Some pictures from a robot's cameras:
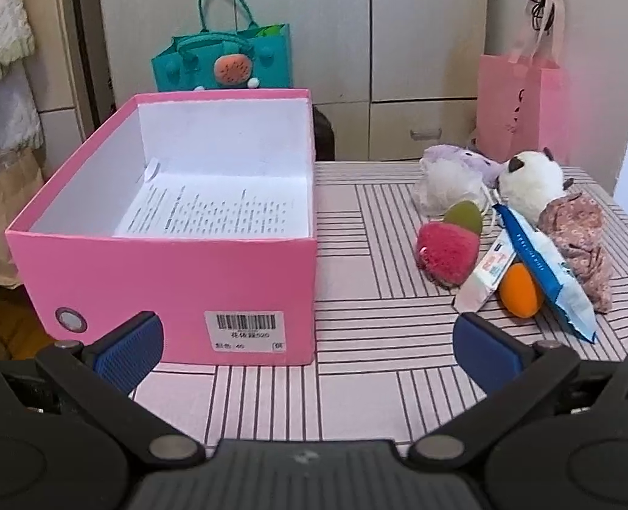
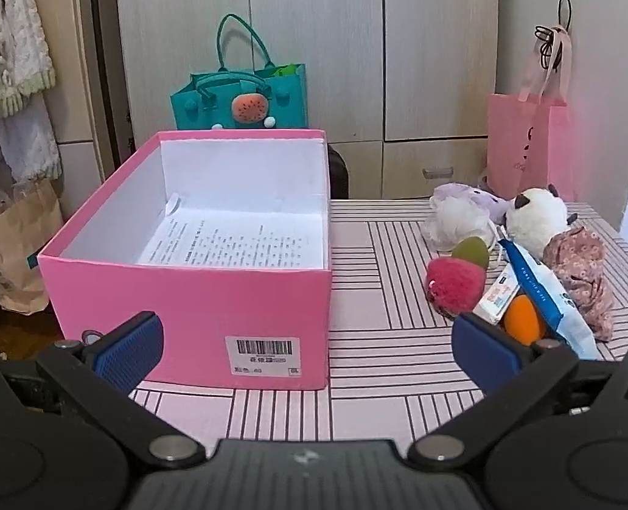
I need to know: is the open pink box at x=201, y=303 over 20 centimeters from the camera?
yes
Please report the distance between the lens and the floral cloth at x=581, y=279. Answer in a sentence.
That's 35.3 centimeters.
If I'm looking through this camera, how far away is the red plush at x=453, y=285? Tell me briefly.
Estimated at 38.7 centimeters.
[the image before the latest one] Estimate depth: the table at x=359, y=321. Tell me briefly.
Estimated at 35.1 centimeters.
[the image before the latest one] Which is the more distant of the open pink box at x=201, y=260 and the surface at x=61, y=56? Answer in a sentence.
The surface at x=61, y=56 is more distant.
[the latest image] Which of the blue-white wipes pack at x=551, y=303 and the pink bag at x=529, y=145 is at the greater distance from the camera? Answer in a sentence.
The pink bag is the more distant one.
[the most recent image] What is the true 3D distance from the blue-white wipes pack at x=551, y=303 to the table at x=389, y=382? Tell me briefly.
Roughly 14.2 centimeters in a straight line.
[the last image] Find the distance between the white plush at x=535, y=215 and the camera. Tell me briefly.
44.9 centimeters, roughly.
